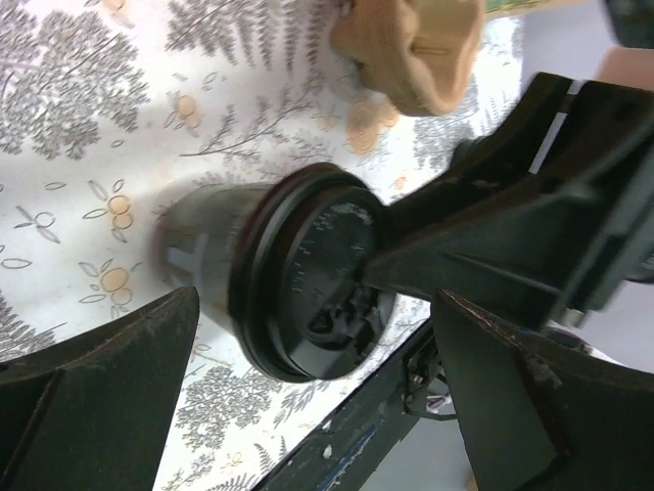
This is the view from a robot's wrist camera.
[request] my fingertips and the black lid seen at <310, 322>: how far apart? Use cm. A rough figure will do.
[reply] approx. 1 centimetre
